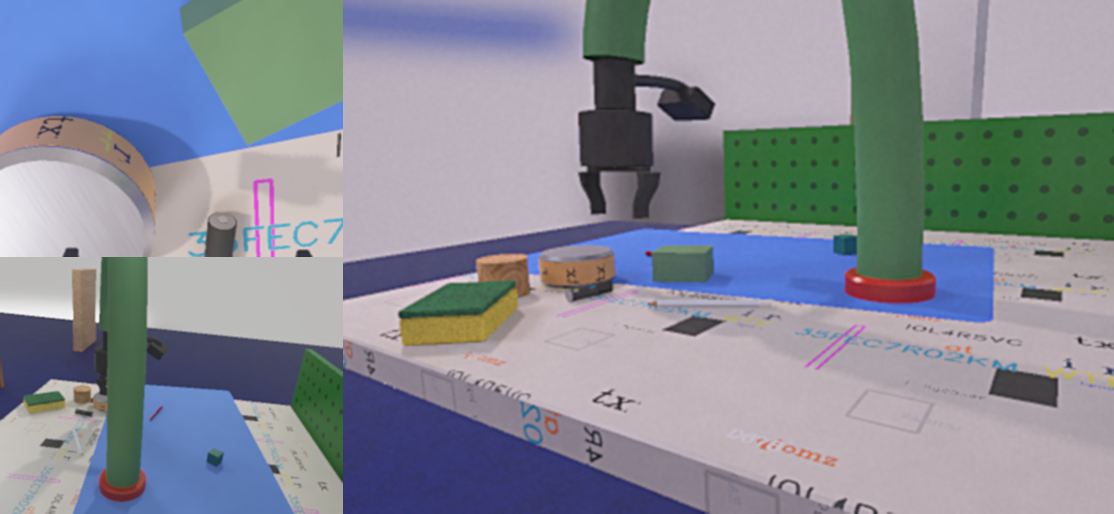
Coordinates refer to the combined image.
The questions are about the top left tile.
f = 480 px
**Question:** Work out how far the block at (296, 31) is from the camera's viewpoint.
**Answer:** 162 mm

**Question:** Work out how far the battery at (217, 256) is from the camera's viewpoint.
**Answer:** 235 mm

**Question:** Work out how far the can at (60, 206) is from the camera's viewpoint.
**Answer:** 193 mm

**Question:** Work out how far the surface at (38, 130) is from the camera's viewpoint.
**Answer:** 196 mm

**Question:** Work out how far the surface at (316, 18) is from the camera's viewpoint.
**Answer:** 160 mm

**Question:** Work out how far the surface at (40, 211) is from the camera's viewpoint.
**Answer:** 194 mm

